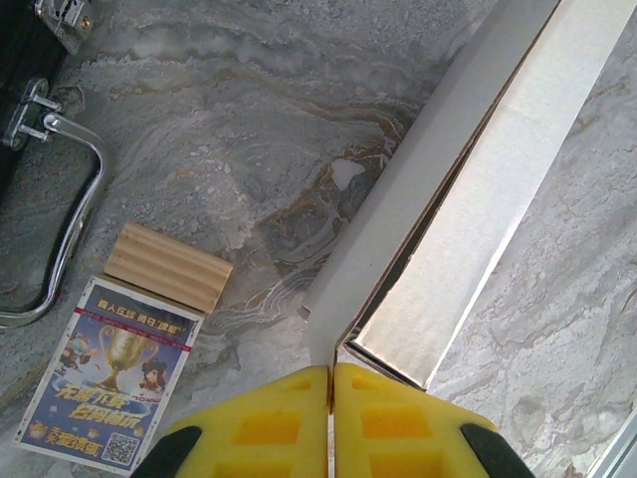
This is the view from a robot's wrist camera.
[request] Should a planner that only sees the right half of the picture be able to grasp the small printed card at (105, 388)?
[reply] no
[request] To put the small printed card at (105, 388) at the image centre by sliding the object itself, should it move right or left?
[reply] right
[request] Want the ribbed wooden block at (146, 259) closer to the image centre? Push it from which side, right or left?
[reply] left
